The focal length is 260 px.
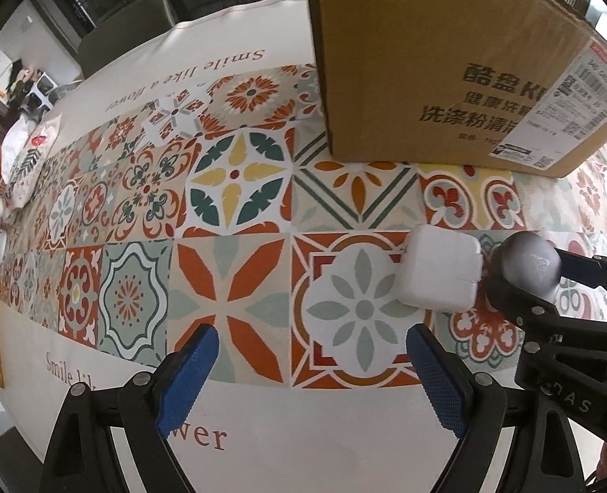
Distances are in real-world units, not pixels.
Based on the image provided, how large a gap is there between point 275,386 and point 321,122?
196 millimetres

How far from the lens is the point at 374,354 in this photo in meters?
0.139

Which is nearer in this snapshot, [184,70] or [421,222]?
[421,222]

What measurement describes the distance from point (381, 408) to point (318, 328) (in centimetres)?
6.5

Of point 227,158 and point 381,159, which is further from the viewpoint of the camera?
point 227,158

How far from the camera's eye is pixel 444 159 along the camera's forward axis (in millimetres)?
159

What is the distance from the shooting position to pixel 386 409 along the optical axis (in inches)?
5.01

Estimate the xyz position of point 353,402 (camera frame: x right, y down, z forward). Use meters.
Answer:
(0.029, 0.093, 0.132)

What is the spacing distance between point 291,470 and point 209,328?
117 mm

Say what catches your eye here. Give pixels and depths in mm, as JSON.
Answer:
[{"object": "tiled tablecloth", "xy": [148, 222], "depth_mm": 190}]

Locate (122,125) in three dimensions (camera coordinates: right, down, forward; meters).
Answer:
(-0.238, -0.161, 0.247)

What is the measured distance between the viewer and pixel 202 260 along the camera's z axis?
0.171 metres

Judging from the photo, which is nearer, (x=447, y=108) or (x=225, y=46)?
(x=447, y=108)

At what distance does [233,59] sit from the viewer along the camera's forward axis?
0.246 m

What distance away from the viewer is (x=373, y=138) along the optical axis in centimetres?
14.5

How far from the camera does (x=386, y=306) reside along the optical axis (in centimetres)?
14.6

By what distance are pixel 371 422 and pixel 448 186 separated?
0.551ft

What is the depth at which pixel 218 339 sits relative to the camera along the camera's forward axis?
0.366 feet
